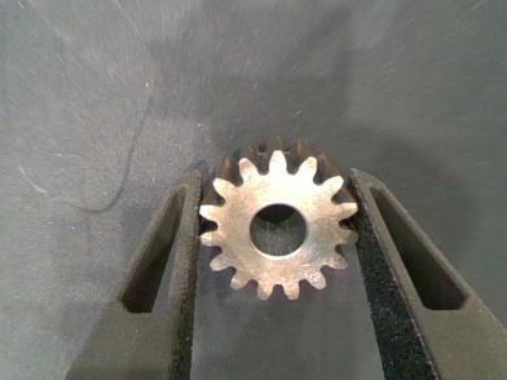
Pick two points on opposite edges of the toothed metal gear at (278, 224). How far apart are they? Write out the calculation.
Actual size ≈ 4.0 cm
Edge pixels: (278, 140), (278, 285)
Size in pixels = 285 - 140 = 145 px
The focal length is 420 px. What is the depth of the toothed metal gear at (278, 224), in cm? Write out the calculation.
Depth = focal length · actual size / size in pixels = 420 · 4.0 / 145 = 11.6 cm
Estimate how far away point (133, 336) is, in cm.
7.1
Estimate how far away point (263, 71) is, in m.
0.127
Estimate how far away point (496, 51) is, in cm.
12.0
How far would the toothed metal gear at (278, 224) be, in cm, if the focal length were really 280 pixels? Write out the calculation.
Depth = focal length · actual size / size in pixels = 280 · 4.0 / 145 = 7.7 cm
